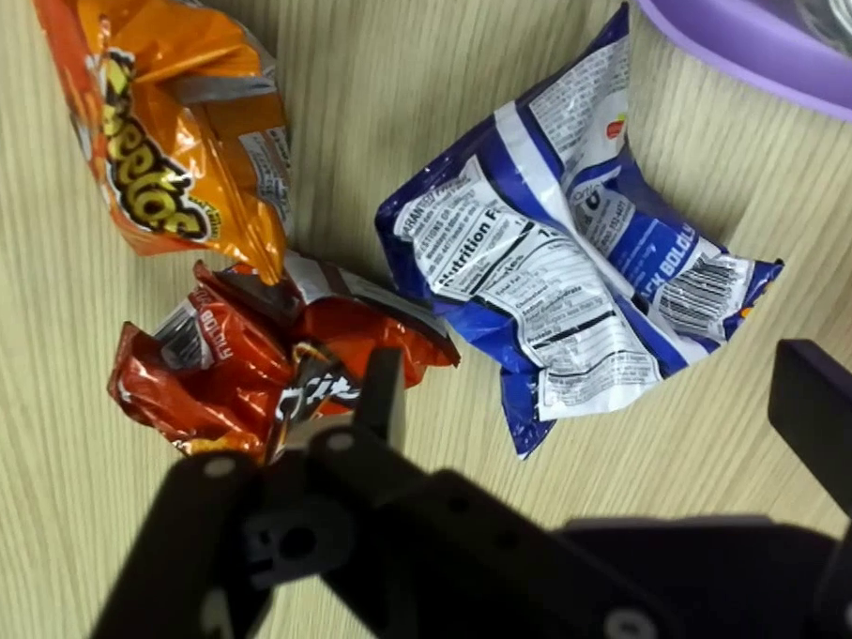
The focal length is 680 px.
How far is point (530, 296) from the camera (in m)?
0.258
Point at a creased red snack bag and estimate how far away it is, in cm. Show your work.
Position in the image: (251, 360)
Opposite edges: (129, 416), (378, 286)
Span in pixels = √((378 - 129)² + (416 - 286)²) = 281 px
Real span ≈ 11.2 cm
Depth = focal length × real span / span in pixels = 680 × 11.2 / 281 = 27.1 cm
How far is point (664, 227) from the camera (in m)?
0.249
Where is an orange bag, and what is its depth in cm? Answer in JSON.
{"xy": [163, 65], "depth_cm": 19.9}
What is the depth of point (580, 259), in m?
0.234
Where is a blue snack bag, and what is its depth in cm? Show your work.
Position in the image: (534, 238)
Opposite edges: (490, 117), (676, 371)
Span in pixels = √((676 - 490)² + (371 - 117)²) = 315 px
Real span ≈ 11.0 cm
Depth = focal length × real span / span in pixels = 680 × 11.0 / 315 = 23.7 cm
